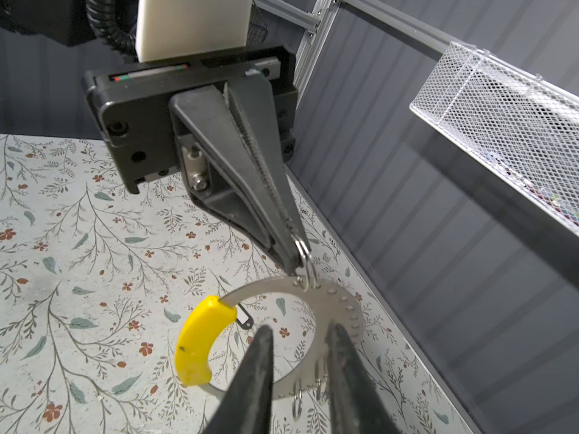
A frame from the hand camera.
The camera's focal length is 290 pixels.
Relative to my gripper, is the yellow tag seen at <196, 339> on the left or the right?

left

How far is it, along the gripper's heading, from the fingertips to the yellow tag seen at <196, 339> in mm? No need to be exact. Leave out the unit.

22

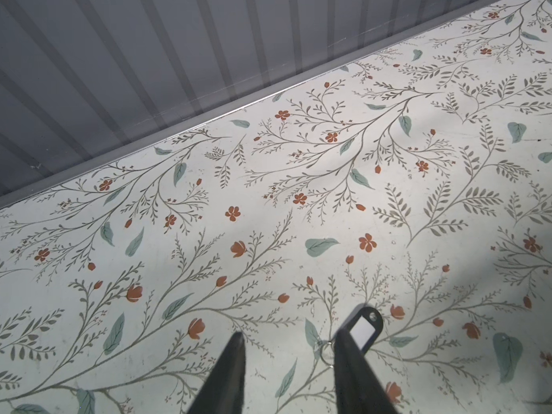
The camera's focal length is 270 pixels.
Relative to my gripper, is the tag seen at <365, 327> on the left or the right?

right

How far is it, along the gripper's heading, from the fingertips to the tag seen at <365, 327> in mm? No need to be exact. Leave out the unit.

86

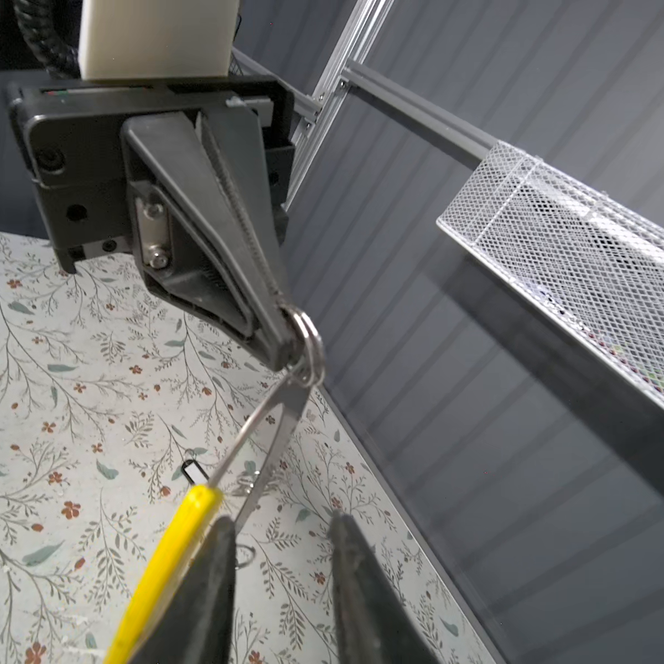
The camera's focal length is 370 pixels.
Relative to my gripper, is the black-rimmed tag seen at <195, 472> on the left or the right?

left

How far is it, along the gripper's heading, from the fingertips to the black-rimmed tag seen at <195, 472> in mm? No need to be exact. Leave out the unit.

268

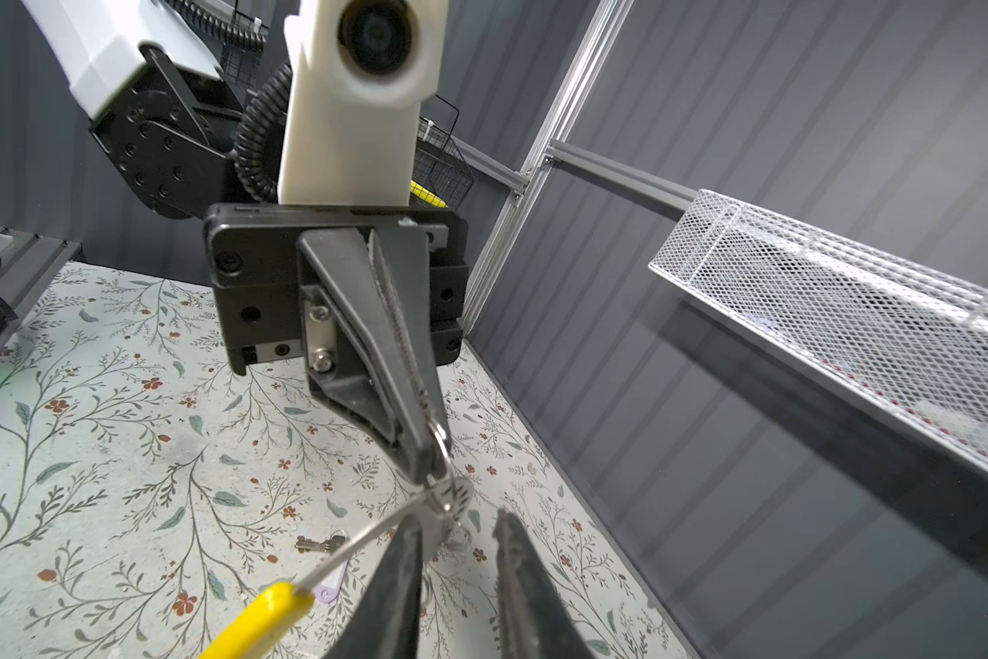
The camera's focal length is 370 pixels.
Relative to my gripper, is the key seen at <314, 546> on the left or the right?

left

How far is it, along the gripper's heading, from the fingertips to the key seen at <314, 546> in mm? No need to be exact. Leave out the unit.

171

